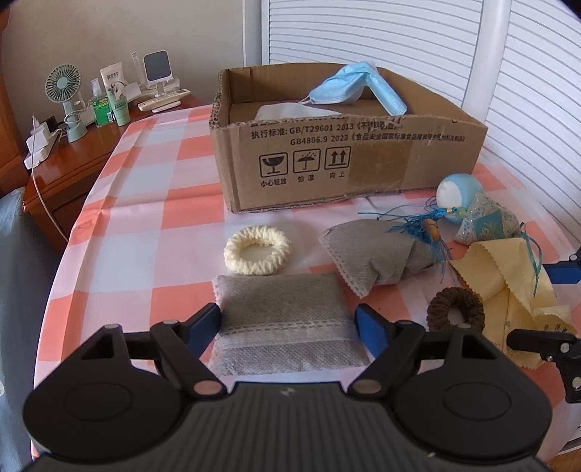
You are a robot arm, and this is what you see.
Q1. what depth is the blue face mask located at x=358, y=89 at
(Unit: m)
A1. 0.310 m

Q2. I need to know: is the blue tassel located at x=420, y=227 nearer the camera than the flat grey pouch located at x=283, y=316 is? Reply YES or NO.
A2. NO

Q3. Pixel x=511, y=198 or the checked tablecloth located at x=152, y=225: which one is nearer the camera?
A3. The checked tablecloth located at x=152, y=225

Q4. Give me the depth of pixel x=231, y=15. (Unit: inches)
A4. 26.7 in

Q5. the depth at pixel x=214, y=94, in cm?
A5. 86.9 cm

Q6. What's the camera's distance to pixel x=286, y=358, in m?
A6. 0.123 m

